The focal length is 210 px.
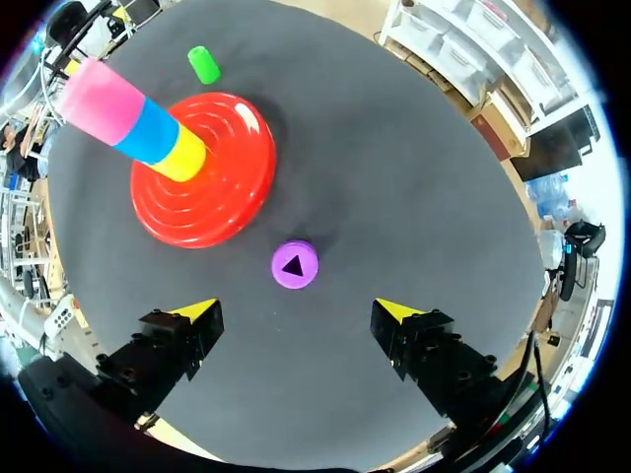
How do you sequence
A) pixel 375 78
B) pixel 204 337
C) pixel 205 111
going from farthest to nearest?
pixel 375 78 → pixel 205 111 → pixel 204 337

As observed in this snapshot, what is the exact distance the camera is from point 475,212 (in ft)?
0.620

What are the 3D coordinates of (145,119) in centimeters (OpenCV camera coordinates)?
(-9.8, -6.9, 8.7)

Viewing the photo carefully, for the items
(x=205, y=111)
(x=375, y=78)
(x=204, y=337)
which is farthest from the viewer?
(x=375, y=78)

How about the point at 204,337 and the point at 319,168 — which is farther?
the point at 319,168

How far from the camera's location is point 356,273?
18.9 centimetres

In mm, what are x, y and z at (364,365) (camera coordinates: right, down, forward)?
(65, 144, 183)

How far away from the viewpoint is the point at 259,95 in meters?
0.200

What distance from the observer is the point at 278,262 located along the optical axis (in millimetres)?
138

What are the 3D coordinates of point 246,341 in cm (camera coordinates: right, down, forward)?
(-5.8, 11.3, 18.5)

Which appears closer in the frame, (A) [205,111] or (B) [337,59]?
(A) [205,111]

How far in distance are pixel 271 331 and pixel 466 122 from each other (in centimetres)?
36.0

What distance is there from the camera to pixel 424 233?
0.622ft

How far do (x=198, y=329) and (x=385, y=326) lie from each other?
3.47 inches

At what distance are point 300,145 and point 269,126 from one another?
0.131ft

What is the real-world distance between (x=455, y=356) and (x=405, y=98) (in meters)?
0.266

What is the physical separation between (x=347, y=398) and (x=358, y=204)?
0.219 metres

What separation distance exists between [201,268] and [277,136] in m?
0.155

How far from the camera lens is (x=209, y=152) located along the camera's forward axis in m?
0.171

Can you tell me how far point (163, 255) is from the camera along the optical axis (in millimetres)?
191

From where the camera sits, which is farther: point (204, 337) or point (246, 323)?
point (246, 323)

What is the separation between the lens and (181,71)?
0.204 metres

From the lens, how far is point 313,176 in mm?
194
